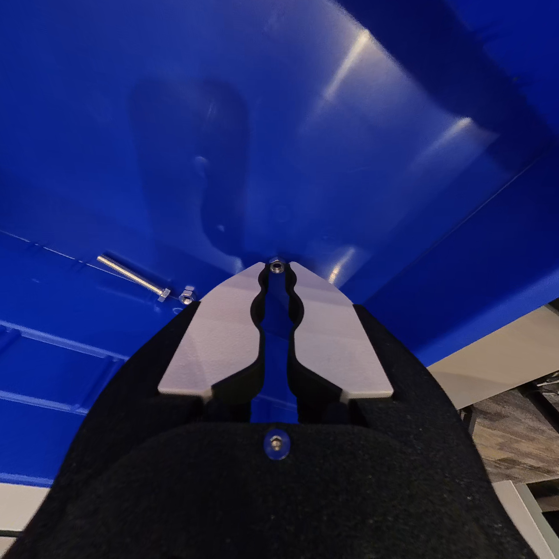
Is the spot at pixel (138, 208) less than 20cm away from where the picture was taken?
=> yep
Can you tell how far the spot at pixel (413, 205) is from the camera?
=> 12.1cm
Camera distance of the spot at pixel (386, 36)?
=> 8.3cm
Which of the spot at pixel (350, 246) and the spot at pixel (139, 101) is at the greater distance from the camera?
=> the spot at pixel (350, 246)
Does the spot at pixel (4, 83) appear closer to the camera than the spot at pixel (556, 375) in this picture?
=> yep
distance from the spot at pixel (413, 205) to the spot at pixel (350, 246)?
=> 3.7cm
